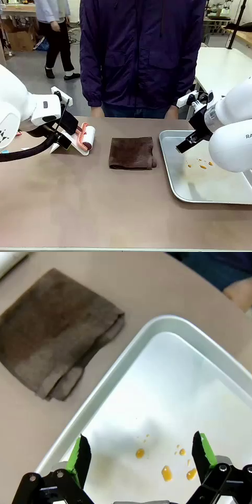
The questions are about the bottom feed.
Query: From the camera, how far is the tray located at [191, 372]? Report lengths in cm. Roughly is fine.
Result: From the viewpoint of this photo, the tray located at [191, 372] is 27 cm away.
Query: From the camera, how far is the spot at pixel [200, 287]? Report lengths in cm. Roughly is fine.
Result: From the viewpoint of this photo, the spot at pixel [200, 287] is 30 cm away.
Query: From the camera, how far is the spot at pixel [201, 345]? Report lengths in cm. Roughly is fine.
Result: From the viewpoint of this photo, the spot at pixel [201, 345] is 27 cm away.
